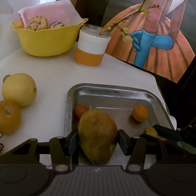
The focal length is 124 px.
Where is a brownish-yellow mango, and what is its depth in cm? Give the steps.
Pixel: (96, 128)
Edge pixels: (78, 136), (116, 136)
Span in pixels = 116 - 78 = 38 px
Physical span: about 4.2 cm
Depth = focal length * physical span / span in pixels = 124 * 4.2 / 38 = 13.7 cm
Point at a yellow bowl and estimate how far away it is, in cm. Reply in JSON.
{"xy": [46, 42], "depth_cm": 25.1}
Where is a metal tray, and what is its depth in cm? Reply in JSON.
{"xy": [113, 92], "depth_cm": 26.1}
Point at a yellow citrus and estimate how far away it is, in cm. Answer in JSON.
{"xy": [19, 89], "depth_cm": 15.2}
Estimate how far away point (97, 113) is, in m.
0.14
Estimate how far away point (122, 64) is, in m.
0.41
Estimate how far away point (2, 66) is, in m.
0.24
